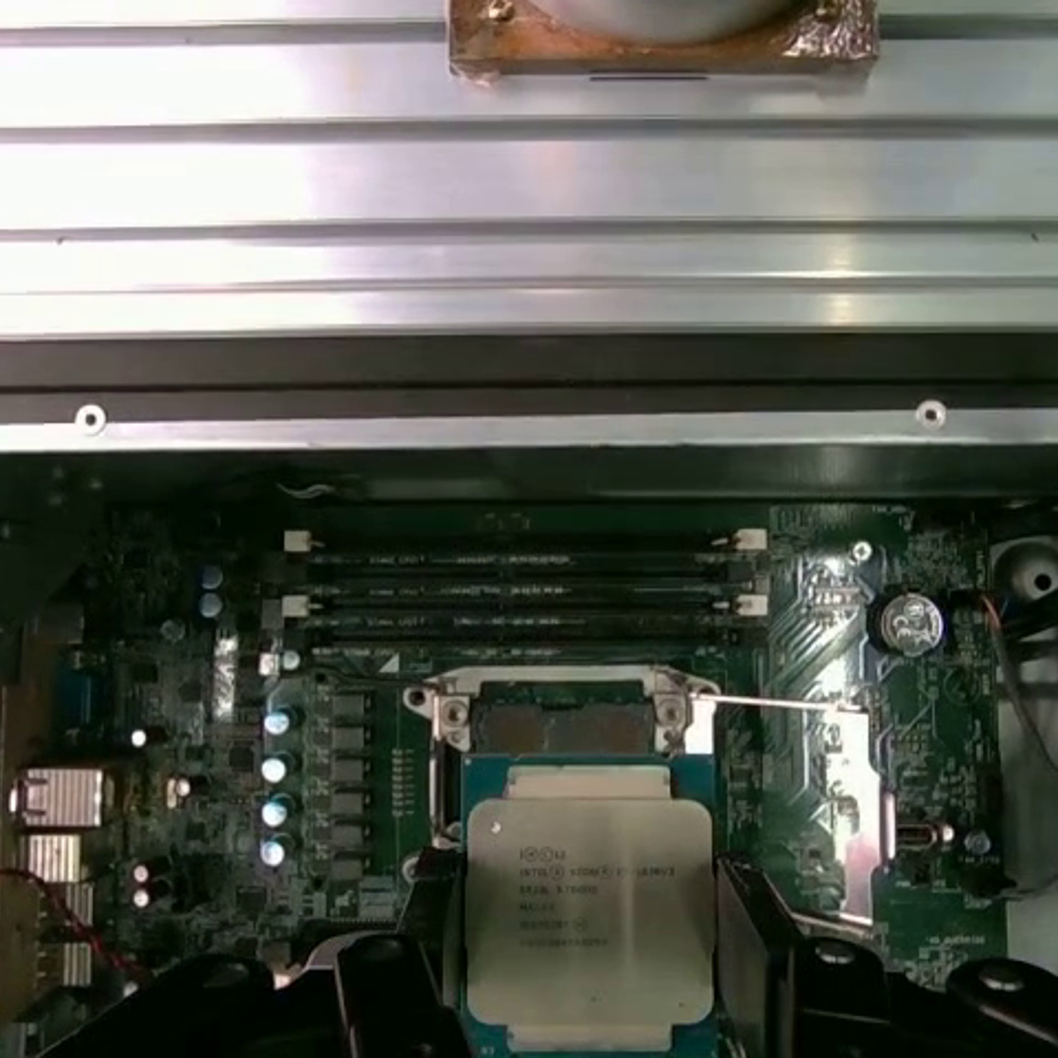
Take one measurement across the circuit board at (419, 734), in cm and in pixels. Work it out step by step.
Actual size ≈ 30.4 cm
Edges: (57, 726), (996, 747)
Size in pixels = √((996 - 57)² + (747 - 726)²) = 939 px
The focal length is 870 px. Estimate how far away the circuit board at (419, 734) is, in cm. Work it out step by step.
Depth = focal length × actual size / size in pixels = 870 × 30.4 / 939 = 28.2 cm
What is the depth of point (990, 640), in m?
0.285
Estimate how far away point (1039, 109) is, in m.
0.323
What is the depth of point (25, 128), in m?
0.324
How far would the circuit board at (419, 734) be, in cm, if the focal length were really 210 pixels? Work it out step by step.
Depth = focal length × actual size / size in pixels = 210 × 30.4 / 939 = 6.8 cm
